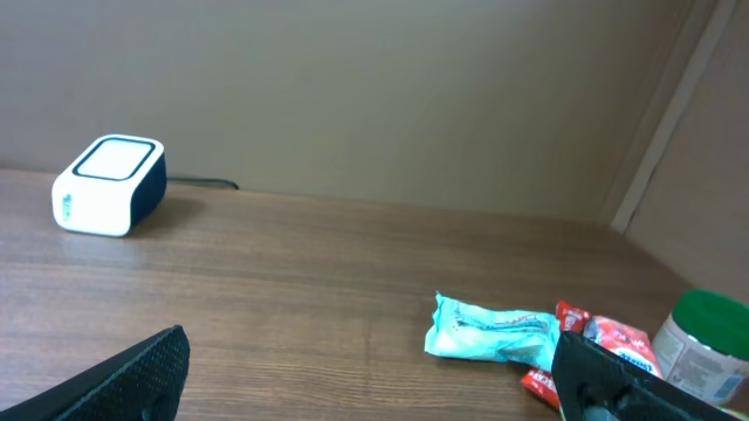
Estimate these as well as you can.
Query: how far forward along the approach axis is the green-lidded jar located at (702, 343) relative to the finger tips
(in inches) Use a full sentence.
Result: The forward distance from the fingertips along the tool axis to the green-lidded jar located at (702, 343) is 7.1 inches.
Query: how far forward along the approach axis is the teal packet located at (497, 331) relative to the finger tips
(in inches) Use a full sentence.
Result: The forward distance from the fingertips along the tool axis to the teal packet located at (497, 331) is 7.7 inches.
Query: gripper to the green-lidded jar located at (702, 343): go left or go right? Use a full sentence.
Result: Relative to my fingers, the green-lidded jar located at (702, 343) is on my right.
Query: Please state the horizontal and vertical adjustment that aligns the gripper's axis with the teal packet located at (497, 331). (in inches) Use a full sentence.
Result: The sideways and vertical offset from the gripper's axis to the teal packet located at (497, 331) is 4.5 inches to the right and 6.8 inches down.
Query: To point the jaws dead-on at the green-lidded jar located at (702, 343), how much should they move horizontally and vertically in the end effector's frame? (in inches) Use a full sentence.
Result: The in-plane displacement from the gripper axis to the green-lidded jar located at (702, 343) amounts to 11.3 inches to the right and 6.7 inches down.
